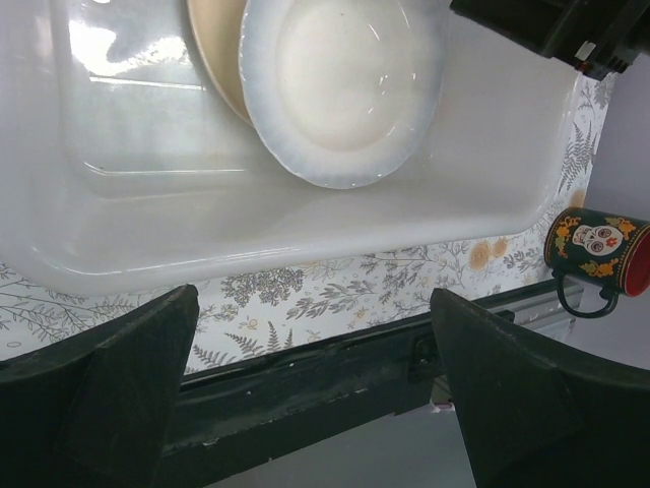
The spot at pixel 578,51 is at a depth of 225 millimetres.
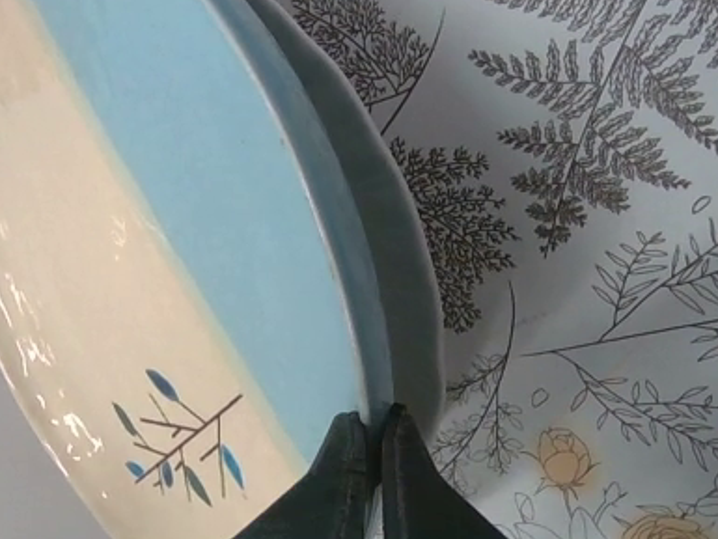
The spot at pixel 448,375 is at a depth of 223 millimetres.
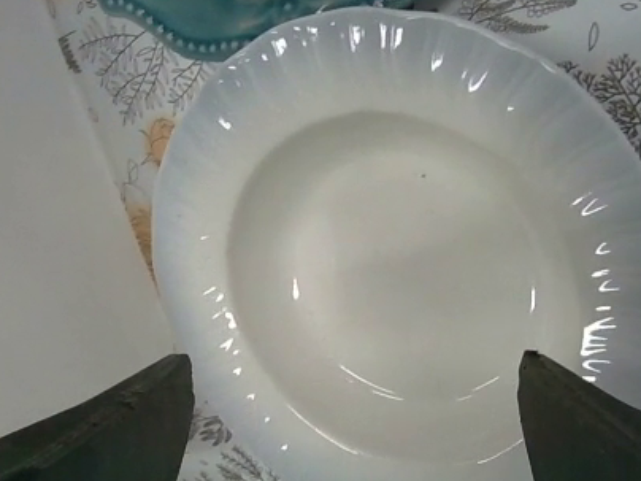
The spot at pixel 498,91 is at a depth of 174 millimetres.
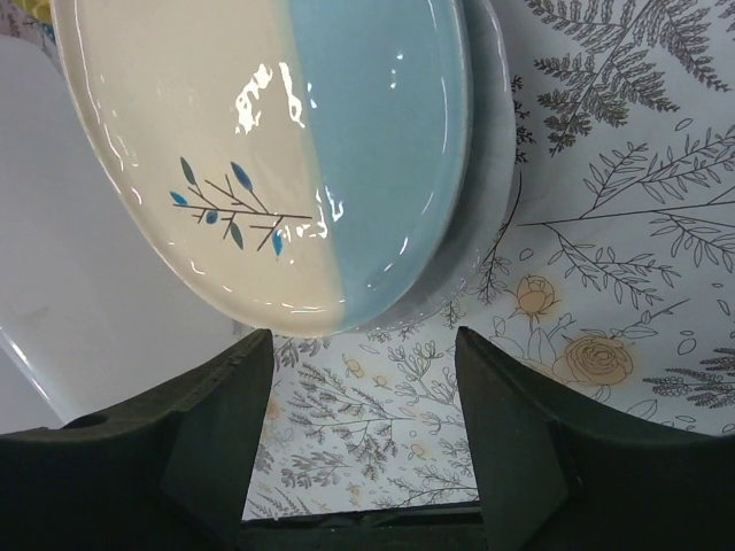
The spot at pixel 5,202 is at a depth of 233 millimetres.
